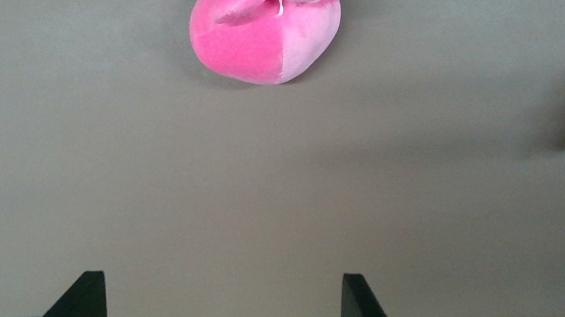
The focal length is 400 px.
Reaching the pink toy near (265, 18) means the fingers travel 1 in to the right, 7 in up and 11 in forward.
